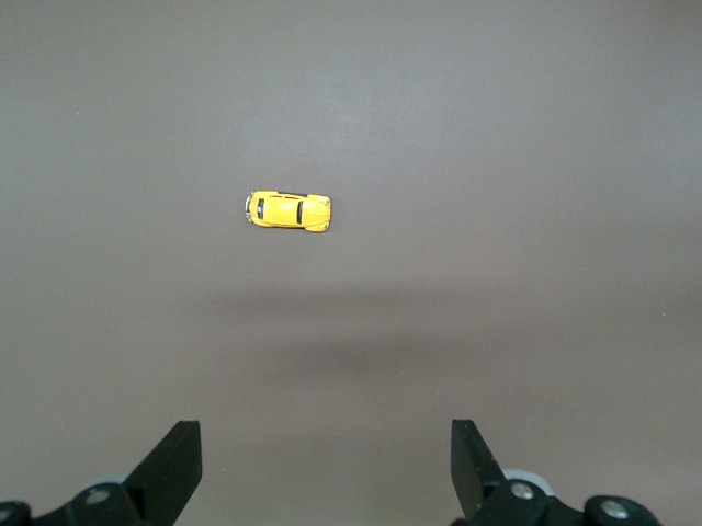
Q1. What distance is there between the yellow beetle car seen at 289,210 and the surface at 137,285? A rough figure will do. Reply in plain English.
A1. From the yellow beetle car seen at 289,210 to the surface at 137,285 it is 9 inches.

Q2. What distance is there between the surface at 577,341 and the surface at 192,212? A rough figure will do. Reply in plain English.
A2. From the surface at 577,341 to the surface at 192,212 it is 23 inches.

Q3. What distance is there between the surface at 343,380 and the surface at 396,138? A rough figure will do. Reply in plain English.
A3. From the surface at 343,380 to the surface at 396,138 it is 14 inches.

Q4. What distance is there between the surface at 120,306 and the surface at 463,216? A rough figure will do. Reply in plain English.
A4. From the surface at 120,306 to the surface at 463,216 it is 19 inches.

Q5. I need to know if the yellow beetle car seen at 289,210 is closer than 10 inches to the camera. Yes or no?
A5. No

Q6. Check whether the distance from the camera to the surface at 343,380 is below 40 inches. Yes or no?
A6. Yes

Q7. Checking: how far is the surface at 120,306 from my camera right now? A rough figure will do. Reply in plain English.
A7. The distance between the lens and the surface at 120,306 is 23 inches.

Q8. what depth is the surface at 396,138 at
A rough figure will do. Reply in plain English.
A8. In camera coordinates, the surface at 396,138 has a depth of 22 inches.

